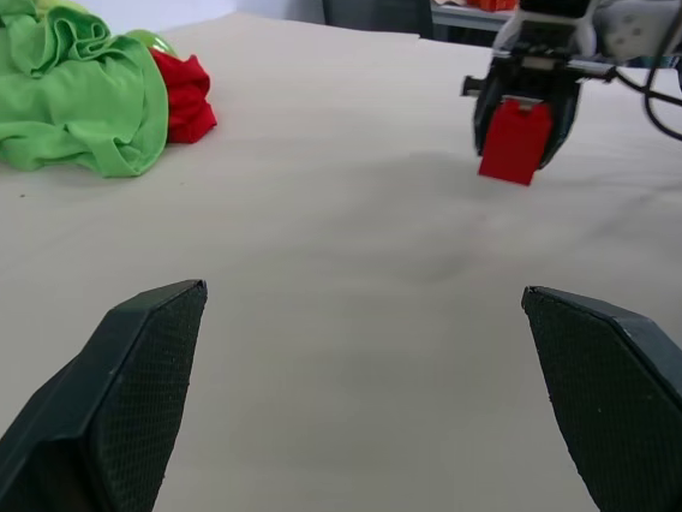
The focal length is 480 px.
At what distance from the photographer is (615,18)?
0.328 m

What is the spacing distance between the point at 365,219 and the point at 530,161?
0.402 feet

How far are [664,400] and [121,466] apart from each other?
0.240 ft

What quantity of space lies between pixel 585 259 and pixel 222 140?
0.329 meters

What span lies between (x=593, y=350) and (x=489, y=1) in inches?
57.71

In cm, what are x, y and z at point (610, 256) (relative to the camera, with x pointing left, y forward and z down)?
(-17.2, 30.3, 0.0)

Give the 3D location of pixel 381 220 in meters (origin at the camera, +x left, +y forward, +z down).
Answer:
(-0.028, 0.330, -0.024)

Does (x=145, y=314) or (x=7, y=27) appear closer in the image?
(x=145, y=314)

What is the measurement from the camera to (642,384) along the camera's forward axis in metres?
0.066

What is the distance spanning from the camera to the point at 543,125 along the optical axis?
0.323 metres

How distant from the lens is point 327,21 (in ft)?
3.569

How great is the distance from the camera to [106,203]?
13.56 inches

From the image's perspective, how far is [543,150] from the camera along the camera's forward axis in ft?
1.096

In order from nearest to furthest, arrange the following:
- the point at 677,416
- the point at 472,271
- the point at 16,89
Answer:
the point at 677,416
the point at 472,271
the point at 16,89

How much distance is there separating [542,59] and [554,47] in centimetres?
1.0

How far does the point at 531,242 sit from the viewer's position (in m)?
0.312

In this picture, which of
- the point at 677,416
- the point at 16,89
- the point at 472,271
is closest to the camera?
the point at 677,416

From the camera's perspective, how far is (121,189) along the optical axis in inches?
14.39

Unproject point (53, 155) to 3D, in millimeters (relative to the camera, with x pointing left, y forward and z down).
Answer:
(235, 381, -82)

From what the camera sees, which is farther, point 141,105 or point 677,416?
point 141,105

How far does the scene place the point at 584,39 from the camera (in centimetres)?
32.5

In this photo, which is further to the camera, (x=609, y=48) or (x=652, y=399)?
(x=609, y=48)

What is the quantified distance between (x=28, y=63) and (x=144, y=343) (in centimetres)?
42.5
